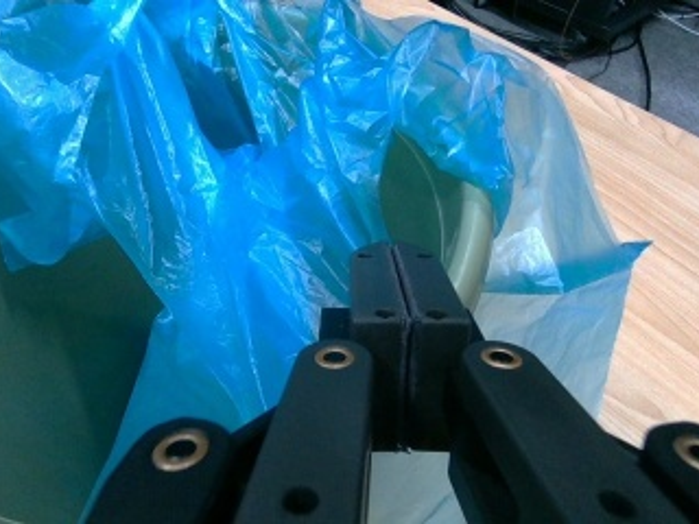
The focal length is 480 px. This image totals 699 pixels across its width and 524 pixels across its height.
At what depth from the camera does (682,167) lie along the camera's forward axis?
40.6 centimetres

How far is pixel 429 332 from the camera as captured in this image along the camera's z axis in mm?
78

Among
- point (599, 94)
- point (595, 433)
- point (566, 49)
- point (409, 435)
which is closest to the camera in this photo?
point (595, 433)

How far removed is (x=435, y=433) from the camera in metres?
0.080

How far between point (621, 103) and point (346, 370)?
0.501 m

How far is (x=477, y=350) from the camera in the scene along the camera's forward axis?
73mm

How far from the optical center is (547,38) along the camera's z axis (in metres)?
1.554

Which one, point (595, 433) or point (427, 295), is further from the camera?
point (427, 295)

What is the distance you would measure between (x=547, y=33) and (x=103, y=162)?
173.5 centimetres

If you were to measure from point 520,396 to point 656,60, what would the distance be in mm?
1867

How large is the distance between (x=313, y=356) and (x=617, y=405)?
285 mm

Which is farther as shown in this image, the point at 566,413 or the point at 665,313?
the point at 665,313

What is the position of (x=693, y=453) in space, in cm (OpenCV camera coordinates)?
(4.1, 2.3, 5.7)

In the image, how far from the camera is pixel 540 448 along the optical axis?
0.176 ft

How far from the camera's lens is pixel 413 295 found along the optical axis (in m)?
0.086

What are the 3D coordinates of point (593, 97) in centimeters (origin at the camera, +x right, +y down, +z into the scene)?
(24.0, -16.3, 46.9)

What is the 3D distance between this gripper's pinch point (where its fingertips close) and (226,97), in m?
0.108

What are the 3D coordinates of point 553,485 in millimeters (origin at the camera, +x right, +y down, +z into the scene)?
(21, 23, 49)

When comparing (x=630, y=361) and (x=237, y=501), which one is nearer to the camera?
(x=237, y=501)

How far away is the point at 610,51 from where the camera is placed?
5.125 ft

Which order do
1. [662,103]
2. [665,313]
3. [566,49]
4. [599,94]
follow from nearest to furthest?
[665,313], [599,94], [662,103], [566,49]

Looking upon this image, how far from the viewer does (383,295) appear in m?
0.087

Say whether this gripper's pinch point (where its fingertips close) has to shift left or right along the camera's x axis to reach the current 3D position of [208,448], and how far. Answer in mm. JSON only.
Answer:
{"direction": "left", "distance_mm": 24}

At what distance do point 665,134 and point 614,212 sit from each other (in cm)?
12.0

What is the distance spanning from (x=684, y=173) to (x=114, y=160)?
0.439 meters

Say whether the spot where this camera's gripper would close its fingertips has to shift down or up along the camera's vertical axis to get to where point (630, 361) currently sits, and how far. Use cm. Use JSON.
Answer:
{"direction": "down", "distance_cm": 5.8}

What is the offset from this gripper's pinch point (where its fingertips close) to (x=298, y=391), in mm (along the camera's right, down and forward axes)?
(-14, 11, -48)
